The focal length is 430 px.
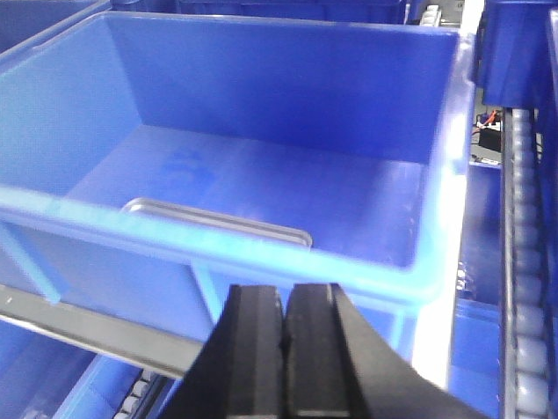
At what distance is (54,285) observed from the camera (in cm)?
41.1

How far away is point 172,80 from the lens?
0.59 metres

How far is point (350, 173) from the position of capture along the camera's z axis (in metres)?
0.54

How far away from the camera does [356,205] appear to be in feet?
1.66

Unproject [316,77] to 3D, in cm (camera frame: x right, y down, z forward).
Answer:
(4.5, -15.8, 51.5)

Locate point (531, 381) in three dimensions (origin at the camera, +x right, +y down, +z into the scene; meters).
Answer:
(0.209, 0.142, 0.367)

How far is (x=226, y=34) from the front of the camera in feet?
1.72

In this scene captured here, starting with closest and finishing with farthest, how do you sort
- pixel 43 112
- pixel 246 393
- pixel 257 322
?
pixel 246 393
pixel 257 322
pixel 43 112

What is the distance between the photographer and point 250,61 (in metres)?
0.54

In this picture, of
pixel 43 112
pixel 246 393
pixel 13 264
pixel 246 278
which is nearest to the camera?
pixel 246 393

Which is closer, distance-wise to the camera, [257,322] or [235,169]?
[257,322]

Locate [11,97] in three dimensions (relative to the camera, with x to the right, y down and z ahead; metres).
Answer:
(-0.288, -0.121, 0.468)

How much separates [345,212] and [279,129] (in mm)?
160

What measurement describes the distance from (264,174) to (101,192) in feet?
0.68

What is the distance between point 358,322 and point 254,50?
481mm

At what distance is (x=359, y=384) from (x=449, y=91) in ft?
1.10

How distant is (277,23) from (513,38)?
1.079 feet

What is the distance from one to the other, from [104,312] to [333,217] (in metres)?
0.26

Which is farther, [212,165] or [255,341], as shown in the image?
[212,165]

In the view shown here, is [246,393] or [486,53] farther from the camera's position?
[486,53]

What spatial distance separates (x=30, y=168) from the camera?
0.51 metres

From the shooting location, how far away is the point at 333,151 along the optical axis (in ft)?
1.89

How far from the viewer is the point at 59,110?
0.53m
